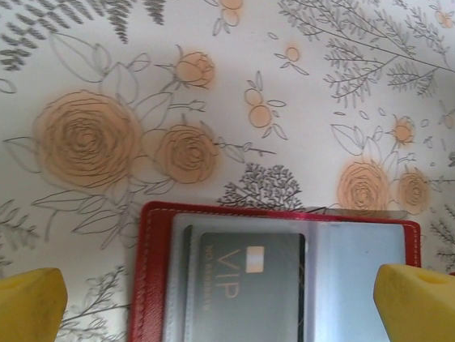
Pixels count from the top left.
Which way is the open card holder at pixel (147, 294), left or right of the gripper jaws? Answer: left
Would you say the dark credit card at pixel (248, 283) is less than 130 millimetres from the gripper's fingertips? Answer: yep
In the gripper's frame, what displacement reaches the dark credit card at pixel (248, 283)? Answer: right: 14 millimetres / down: 40 millimetres / forward: 37 millimetres
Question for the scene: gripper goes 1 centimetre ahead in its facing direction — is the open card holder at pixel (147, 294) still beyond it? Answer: yep
